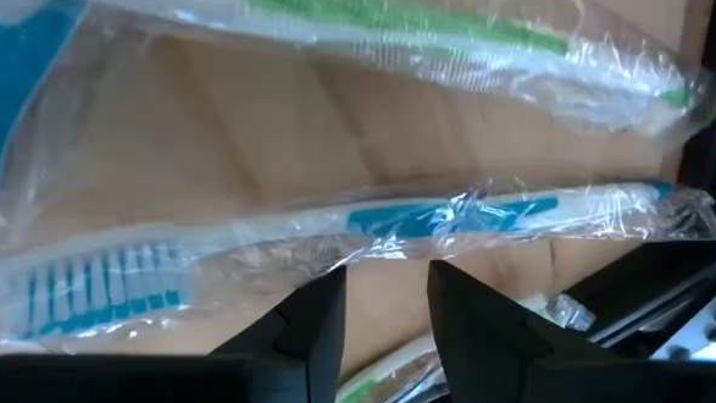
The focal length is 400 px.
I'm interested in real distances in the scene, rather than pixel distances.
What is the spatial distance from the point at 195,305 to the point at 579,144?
0.11 meters

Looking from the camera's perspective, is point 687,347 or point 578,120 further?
point 687,347

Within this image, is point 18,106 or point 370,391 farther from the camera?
point 370,391

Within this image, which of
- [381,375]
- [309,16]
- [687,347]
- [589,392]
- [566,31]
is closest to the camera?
[589,392]

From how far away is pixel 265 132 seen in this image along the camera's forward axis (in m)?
0.08

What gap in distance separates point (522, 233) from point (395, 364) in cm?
6.5

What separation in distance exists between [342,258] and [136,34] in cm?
6.7

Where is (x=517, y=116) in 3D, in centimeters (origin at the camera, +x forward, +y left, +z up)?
(9.8, -3.9, 2.1)

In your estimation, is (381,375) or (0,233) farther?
(381,375)

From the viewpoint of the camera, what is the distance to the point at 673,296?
6.25 inches

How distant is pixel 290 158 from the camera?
84 mm

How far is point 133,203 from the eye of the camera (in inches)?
3.04

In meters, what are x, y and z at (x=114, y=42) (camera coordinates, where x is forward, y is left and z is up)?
(0.061, 0.038, 0.025)

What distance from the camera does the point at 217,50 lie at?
2.65 inches

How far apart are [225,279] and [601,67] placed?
4.08 inches

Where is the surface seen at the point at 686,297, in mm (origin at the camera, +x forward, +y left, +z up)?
(162, -134, -39)

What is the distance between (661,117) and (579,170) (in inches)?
1.01

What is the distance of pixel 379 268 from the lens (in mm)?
113

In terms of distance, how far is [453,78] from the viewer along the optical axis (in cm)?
8.6

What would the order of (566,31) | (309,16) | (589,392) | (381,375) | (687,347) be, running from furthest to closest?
(687,347) > (381,375) > (566,31) > (309,16) > (589,392)

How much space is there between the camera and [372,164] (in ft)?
0.30

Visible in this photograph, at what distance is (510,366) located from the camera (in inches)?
2.46

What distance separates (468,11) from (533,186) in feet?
0.19
